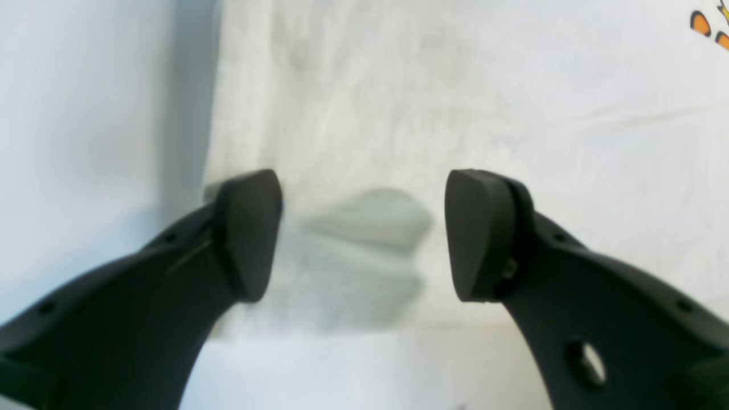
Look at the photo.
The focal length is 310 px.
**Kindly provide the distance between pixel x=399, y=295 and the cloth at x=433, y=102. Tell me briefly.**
The distance of pixel x=399, y=295 from the cloth at x=433, y=102 is about 9cm.

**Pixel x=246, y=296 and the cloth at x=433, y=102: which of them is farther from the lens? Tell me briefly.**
For pixel x=246, y=296 versus the cloth at x=433, y=102, the deeper object is the cloth at x=433, y=102.

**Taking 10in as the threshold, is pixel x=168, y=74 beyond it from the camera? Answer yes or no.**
No.

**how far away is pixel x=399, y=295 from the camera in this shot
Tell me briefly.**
The distance from the camera to pixel x=399, y=295 is 13cm.

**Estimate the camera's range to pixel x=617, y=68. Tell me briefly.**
The z-distance from the camera to pixel x=617, y=68 is 16cm.

